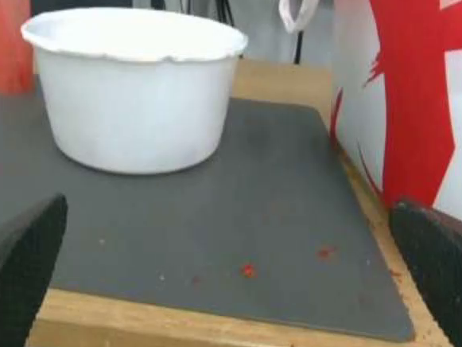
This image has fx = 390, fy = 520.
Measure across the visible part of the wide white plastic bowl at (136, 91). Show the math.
Actual size ≈ 18.1 cm
Edges: (42, 86), (228, 96)
Size in pixels = √((228 − 42)² + (96 − 86)²) = 186 px
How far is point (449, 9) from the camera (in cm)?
23.9
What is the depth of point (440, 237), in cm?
9.9
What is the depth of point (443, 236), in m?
0.10
